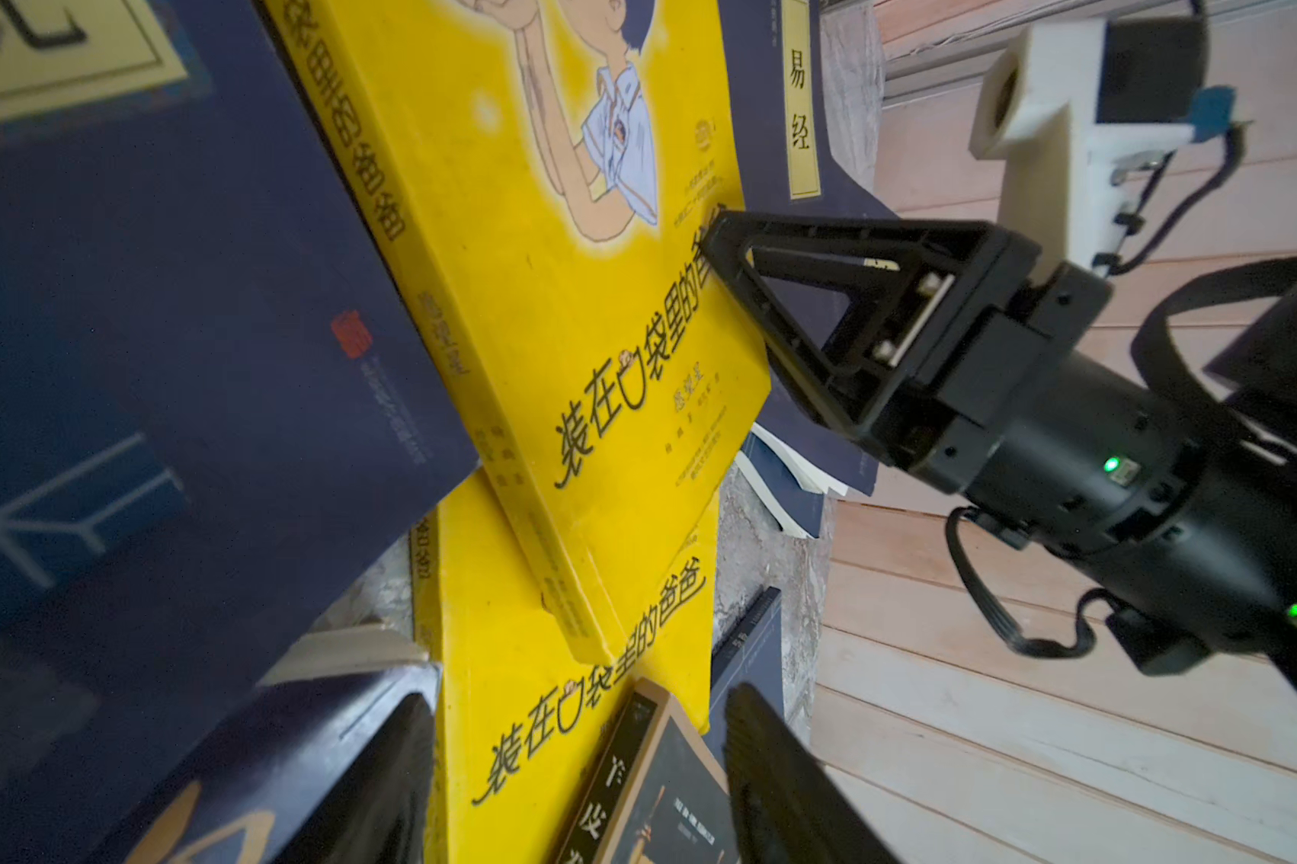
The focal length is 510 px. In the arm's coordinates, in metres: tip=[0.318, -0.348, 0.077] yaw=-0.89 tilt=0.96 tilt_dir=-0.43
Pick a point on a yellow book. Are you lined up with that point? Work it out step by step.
Yellow book: pixel (524, 113)
Where the gripper would land, going straight down: (425, 627)
Offset right in the image ~ 0.011 m
Offset up in the image ~ 0.108 m
Image right, in the arm's axes = (cos(yaw), sin(yaw)) = (cos(-0.89), sin(-0.89)) = (0.629, -0.777)
Image up, in the arm's axes = (-sin(yaw), cos(yaw)) = (0.777, 0.629)
Move = offset right * image right + offset up * image up = 0.011 * (0.629, -0.777) + 0.108 * (0.777, 0.629) = (0.091, 0.059) m
Goal = tip + move = (0.318, -0.348) + (0.091, 0.059) = (0.409, -0.289) m
Distance to move = sqrt(0.091**2 + 0.059**2) = 0.108 m
Lined up (within 0.02 m)? 0.108 >= 0.02, so no
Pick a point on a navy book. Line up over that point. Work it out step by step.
Navy book: pixel (163, 427)
Where the gripper would land, going straight down: (425, 627)
Offset right in the image ~ -0.050 m
Offset up in the image ~ 0.051 m
Image right, in the arm's axes = (cos(yaw), sin(yaw)) = (cos(-0.89), sin(-0.89)) = (0.629, -0.777)
Image up, in the arm's axes = (-sin(yaw), cos(yaw)) = (0.777, 0.629)
Move = offset right * image right + offset up * image up = -0.050 * (0.629, -0.777) + 0.051 * (0.777, 0.629) = (0.008, 0.071) m
Goal = tip + move = (0.318, -0.348) + (0.008, 0.071) = (0.326, -0.277) m
Distance to move = sqrt(0.008**2 + 0.071**2) = 0.071 m
Already lined up (within 0.02 m)? 0.071 >= 0.02, so no
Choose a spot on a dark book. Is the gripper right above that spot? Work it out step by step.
Dark book: pixel (747, 656)
Where the gripper would land, going straight down: (425, 627)
Offset right in the image ~ 0.222 m
Offset up in the image ~ -0.105 m
Image right, in the arm's axes = (cos(yaw), sin(yaw)) = (cos(-0.89), sin(-0.89)) = (0.629, -0.777)
Image up, in the arm's axes = (-sin(yaw), cos(yaw)) = (0.777, 0.629)
Move = offset right * image right + offset up * image up = 0.222 * (0.629, -0.777) + (-0.105) * (0.777, 0.629) = (0.058, -0.239) m
Goal = tip + move = (0.318, -0.348) + (0.058, -0.239) = (0.376, -0.587) m
Distance to move = sqrt(0.058**2 + (-0.239)**2) = 0.246 m
Lined up (within 0.02 m)? 0.246 >= 0.02, so no
